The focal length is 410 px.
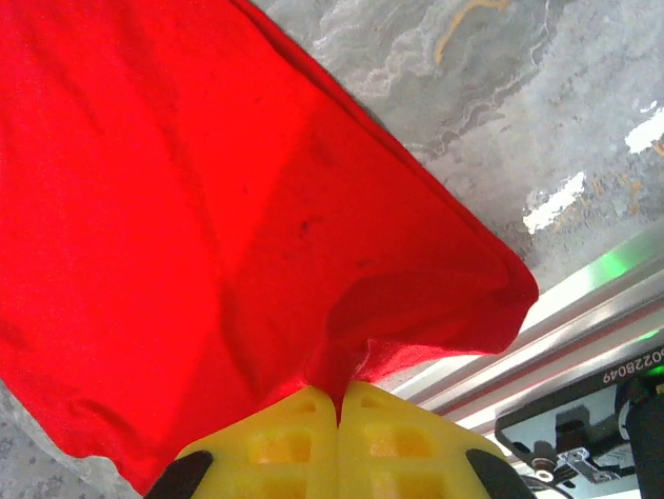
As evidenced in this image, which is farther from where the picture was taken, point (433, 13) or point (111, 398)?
point (111, 398)

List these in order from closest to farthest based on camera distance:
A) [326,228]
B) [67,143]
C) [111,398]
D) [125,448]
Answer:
[326,228], [67,143], [111,398], [125,448]

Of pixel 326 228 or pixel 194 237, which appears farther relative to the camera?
pixel 194 237

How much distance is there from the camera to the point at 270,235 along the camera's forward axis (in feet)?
0.774

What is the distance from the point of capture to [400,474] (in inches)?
2.34

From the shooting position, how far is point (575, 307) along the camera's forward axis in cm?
20.1

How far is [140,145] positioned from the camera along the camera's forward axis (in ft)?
0.780

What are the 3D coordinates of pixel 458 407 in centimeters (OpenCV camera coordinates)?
(8.4, 10.5, 27.0)

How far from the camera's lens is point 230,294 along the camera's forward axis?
27.5 cm

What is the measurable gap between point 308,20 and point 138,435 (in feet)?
1.518

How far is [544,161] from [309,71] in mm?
104

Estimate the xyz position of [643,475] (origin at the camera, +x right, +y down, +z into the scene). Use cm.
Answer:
(12.4, 9.0, 16.1)

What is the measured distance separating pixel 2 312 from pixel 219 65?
0.379 meters

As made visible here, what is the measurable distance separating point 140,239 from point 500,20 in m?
0.249

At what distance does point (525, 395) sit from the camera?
0.234m

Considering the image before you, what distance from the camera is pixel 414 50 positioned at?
0.158 m

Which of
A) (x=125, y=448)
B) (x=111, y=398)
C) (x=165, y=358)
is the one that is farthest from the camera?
(x=125, y=448)

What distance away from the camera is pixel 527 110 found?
15.4 centimetres

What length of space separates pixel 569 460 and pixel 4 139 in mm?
410

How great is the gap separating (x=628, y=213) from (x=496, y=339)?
7.8 cm

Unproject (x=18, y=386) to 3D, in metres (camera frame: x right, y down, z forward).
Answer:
(-0.371, 0.163, 0.483)

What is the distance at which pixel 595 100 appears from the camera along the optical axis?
0.144m
